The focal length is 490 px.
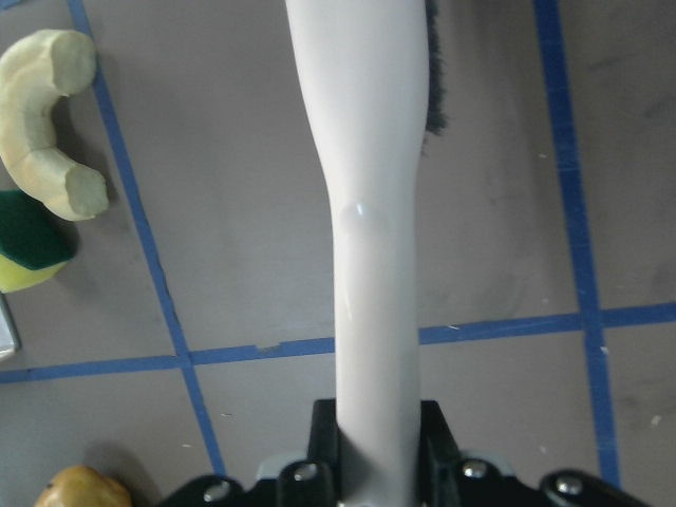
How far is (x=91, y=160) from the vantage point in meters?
0.304

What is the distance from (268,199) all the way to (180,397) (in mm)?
156

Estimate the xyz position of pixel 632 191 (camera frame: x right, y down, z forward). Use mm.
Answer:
(136, -29, 226)

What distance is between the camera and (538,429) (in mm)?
269

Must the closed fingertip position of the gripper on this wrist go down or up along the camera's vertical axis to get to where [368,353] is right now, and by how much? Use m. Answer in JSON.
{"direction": "up", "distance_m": 0.033}

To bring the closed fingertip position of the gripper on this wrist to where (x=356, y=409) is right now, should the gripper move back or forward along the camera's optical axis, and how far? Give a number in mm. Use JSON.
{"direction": "back", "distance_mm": 37}

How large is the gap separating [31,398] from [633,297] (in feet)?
1.352

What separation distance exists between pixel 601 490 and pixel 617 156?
0.170 m

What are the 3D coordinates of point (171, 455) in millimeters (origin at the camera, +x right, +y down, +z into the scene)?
(-119, 143, 349)

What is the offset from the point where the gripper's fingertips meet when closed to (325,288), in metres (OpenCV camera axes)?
(-0.020, -0.038, 0.121)

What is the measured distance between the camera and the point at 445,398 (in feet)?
0.916

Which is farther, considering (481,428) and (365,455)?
(481,428)

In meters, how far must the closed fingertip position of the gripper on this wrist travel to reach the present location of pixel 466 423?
0.139

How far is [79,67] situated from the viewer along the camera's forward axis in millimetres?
282

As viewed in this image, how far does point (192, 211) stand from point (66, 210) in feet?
0.240

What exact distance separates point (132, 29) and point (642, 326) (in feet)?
1.024

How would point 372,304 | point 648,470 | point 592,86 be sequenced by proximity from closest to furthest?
1. point 372,304
2. point 592,86
3. point 648,470

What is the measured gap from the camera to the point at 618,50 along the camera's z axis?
0.213 m

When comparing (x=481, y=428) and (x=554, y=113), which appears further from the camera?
(x=481, y=428)

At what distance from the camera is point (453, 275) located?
0.259m

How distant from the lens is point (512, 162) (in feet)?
0.778

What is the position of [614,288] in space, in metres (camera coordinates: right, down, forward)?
(0.134, 0.017, 0.239)

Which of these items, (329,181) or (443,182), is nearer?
(329,181)

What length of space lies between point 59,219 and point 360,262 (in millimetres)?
275

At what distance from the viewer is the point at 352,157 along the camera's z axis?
0.407 feet

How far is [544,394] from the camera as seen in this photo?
0.862ft

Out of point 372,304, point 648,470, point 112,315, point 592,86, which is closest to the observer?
point 372,304
